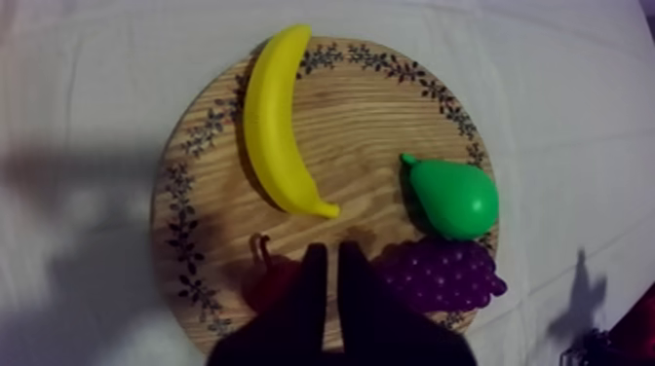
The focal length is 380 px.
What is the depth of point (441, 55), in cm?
38.0
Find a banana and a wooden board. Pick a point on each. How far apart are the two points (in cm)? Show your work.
Banana: at (281, 170), depth ≈ 26.6 cm
Wooden board: at (378, 111), depth ≈ 33.9 cm
Difference across the image ≈ 9.8 cm
Depth difference = 33.9 - 26.6 = 7.3 cm
Total distance = √(difference across the image² + depth difference²) = √(9.8² + 7.3²) = 12.2 cm
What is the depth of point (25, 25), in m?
0.228
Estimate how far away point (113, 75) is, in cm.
26.0
